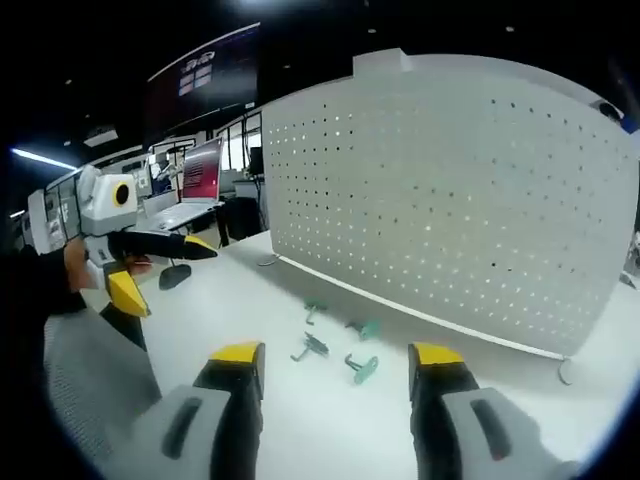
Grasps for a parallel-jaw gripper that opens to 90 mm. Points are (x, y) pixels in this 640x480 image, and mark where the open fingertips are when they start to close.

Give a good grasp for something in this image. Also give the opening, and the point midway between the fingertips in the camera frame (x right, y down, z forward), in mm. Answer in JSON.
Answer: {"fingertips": [[351, 326], [378, 341]], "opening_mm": 50, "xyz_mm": [48, 132, 291]}

